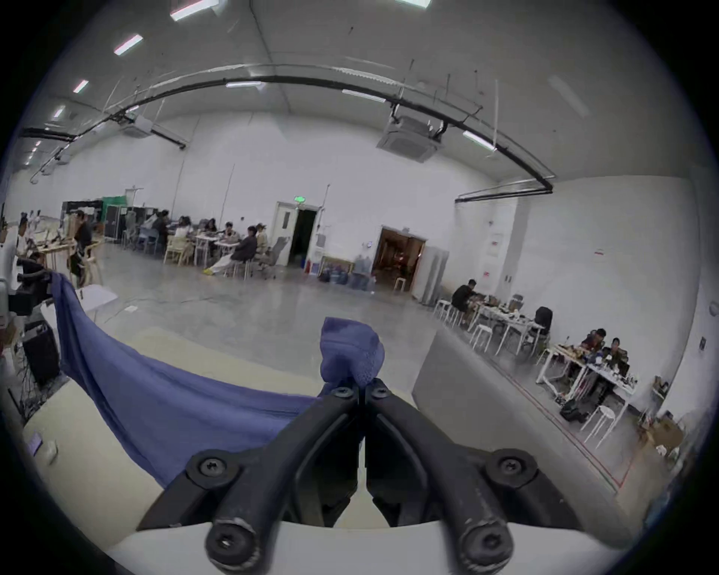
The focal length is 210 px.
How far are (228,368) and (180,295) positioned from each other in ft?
8.946

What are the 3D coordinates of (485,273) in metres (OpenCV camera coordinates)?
(4.717, -0.522, 7.102)

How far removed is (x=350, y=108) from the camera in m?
5.026

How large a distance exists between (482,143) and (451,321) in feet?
17.060

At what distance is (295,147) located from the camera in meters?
5.947

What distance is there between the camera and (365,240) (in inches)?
273.19

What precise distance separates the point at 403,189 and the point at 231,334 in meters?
6.670

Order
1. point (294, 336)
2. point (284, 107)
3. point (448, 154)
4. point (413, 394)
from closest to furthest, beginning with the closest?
point (413, 394), point (294, 336), point (284, 107), point (448, 154)

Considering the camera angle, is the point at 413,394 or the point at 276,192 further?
the point at 276,192

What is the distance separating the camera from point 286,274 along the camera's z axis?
5.972 meters

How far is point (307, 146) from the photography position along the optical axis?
5.984 metres

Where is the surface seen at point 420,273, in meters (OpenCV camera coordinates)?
(2.069, -0.470, 6.990)

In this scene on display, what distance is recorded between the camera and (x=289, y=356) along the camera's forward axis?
227.4 centimetres

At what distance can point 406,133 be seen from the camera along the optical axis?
288.3 cm

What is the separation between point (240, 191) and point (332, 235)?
3.615 metres

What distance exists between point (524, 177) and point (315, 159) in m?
7.380

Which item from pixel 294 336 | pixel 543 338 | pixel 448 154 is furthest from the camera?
pixel 448 154

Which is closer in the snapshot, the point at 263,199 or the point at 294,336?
the point at 294,336

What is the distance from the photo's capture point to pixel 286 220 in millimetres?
6568

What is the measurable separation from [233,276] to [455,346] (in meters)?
4.940

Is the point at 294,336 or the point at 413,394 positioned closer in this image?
the point at 413,394

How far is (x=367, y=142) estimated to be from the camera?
615.1 cm

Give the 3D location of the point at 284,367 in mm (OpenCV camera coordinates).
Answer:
(-784, 837, 2040)
